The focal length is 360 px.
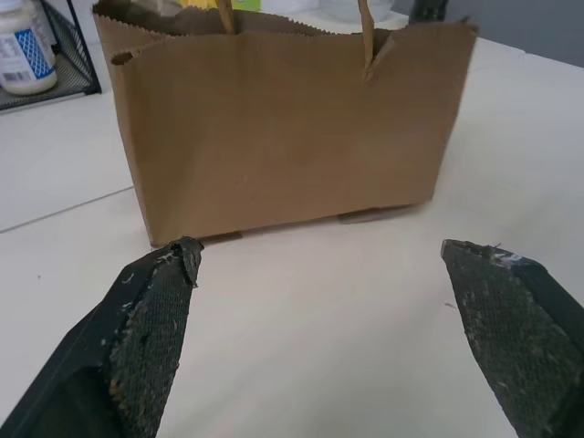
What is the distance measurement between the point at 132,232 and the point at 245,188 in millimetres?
101

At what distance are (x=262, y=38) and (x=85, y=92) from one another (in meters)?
0.35

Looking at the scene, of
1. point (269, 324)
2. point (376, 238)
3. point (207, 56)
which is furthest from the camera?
point (376, 238)

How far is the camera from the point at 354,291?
22.9 centimetres

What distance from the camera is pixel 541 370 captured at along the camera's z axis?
2.50 inches

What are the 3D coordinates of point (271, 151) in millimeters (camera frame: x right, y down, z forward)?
(-11, -39, 208)

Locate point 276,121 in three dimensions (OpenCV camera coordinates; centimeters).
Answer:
(-0.8, -5.4, 19.7)

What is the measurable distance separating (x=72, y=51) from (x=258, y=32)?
0.43m

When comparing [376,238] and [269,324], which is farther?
[376,238]

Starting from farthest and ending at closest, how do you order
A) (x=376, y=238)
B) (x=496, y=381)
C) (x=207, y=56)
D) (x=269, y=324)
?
(x=376, y=238) > (x=269, y=324) > (x=207, y=56) > (x=496, y=381)

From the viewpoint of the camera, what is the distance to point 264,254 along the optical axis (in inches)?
9.85

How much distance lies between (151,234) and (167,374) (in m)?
0.16

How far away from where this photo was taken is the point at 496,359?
0.252 feet

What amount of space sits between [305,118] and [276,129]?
0.056 ft

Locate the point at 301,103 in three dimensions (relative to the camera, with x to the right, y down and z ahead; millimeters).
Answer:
(6, -62, 193)

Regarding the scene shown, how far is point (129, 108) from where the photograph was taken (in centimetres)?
17.4

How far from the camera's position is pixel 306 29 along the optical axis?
17.9 centimetres

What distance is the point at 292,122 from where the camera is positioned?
199 mm

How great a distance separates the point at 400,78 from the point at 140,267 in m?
0.17

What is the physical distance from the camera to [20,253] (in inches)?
9.60

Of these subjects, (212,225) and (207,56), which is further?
(212,225)

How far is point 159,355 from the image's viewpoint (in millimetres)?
74
